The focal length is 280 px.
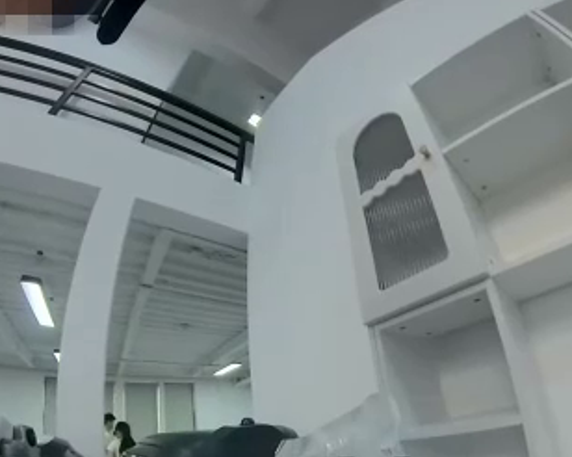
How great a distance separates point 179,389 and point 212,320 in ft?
12.10

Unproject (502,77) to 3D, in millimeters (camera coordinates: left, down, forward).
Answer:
(-591, -514, 691)

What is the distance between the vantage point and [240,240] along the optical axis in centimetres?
225.6

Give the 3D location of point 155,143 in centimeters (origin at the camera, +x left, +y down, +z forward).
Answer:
(118.3, -78.6, 267.9)

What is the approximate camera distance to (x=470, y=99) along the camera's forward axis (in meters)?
0.77

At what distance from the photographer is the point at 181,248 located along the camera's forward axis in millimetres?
2648

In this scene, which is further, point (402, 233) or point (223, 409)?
point (223, 409)

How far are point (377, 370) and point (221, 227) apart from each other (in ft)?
5.85

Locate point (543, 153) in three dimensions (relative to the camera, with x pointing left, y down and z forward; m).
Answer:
(-0.603, -0.242, 0.532)

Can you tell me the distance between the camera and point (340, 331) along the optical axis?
1.00 metres

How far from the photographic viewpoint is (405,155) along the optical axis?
2.228ft

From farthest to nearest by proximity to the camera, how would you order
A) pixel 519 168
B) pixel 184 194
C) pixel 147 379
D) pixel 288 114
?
1. pixel 147 379
2. pixel 288 114
3. pixel 184 194
4. pixel 519 168

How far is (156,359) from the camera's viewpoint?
5.08 meters

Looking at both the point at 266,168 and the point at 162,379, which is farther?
the point at 162,379

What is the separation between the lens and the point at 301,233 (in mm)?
1498

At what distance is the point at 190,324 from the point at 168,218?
2.47 meters

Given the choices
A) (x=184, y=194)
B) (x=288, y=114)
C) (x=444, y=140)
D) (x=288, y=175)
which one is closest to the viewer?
(x=444, y=140)

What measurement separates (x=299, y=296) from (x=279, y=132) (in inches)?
59.06

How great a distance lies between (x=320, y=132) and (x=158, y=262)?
1.76m

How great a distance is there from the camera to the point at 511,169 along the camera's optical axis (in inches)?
23.28

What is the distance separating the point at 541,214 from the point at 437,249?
13.84 inches

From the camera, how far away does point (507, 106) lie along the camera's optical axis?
74.2cm

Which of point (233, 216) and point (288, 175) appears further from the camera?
point (233, 216)
